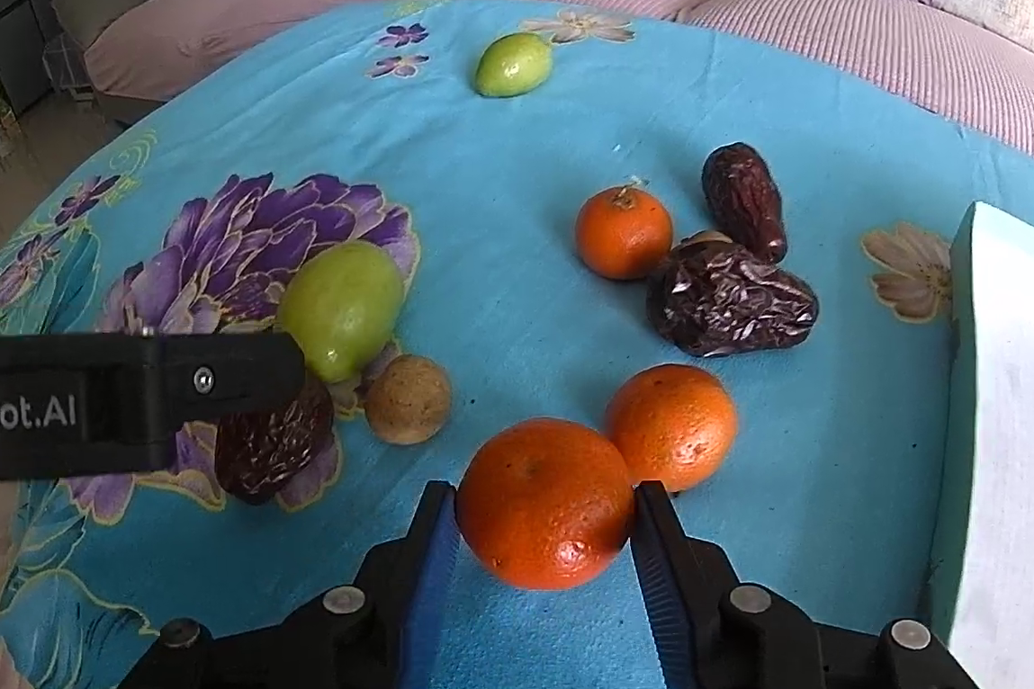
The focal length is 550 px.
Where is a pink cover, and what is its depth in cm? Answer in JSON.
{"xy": [174, 39], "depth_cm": 77.6}
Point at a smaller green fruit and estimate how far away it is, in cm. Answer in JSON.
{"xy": [514, 63], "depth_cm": 28.7}
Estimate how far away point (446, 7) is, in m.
0.40
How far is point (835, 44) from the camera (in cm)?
37.2
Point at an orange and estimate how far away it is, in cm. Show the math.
Pixel: (543, 497)
Opposite edges: (456, 503), (633, 503)
Apparent size = 633 − 456 = 177 px
Real size ≈ 3.7 cm
Depth = focal length × real size ÷ apparent size = 550 × 3.7 ÷ 177 = 11.5 cm
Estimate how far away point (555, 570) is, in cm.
10.7
